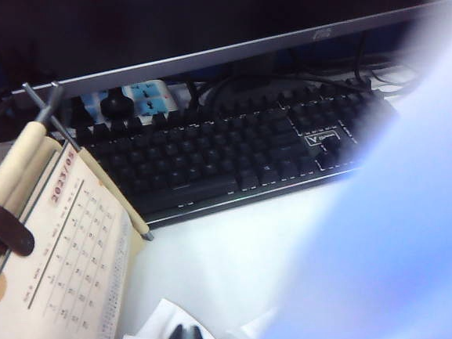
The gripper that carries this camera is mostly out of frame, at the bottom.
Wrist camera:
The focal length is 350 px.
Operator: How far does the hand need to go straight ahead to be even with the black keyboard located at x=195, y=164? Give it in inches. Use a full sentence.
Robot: Along the gripper's pointing direction, the black keyboard located at x=195, y=164 lies ahead of the fingertips by 11.1 inches.
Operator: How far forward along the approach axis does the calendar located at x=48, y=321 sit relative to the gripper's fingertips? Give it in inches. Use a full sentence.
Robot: The along-axis distance from the fingertips to the calendar located at x=48, y=321 works out to 3.3 inches.
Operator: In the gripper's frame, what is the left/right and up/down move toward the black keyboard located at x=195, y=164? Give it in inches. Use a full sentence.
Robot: The alignment correction needed for the black keyboard located at x=195, y=164 in gripper coordinates is 0.9 inches to the left and 3.2 inches down.
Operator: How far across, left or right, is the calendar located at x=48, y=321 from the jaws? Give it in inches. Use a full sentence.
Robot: Lining my fingers up with the calendar located at x=48, y=321 takes a sideways move of 3.8 inches to the left.
